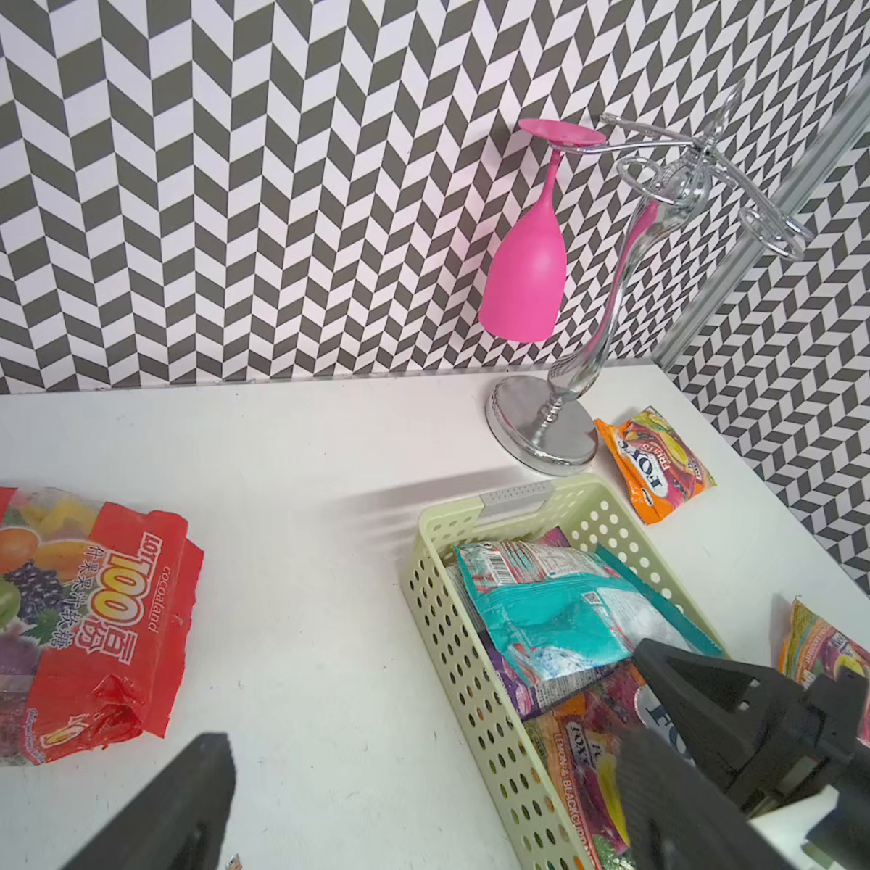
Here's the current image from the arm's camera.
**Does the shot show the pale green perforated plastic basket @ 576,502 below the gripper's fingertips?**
No.

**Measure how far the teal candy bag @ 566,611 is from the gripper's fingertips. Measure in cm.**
29.9cm in a straight line.

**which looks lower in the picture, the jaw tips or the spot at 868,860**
The spot at 868,860 is lower in the picture.

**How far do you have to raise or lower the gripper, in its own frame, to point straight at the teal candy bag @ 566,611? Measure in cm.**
It's 16.8cm down.

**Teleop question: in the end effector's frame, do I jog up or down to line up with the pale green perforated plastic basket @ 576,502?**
You'd move down.

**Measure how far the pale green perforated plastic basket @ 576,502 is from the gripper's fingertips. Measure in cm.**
42.4cm in a straight line.

